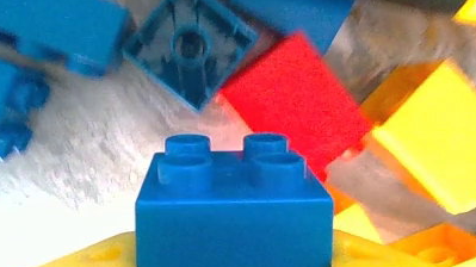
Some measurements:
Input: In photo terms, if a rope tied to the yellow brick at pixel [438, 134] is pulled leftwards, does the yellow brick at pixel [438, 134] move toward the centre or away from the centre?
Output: Toward the centre.
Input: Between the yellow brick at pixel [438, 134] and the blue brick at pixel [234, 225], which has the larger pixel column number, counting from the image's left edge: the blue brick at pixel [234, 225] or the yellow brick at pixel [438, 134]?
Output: The yellow brick.
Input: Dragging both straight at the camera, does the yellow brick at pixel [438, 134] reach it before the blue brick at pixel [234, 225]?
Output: No.
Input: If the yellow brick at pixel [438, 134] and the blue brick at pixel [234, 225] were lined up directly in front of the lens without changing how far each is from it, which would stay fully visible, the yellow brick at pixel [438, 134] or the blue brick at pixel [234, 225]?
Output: The blue brick.
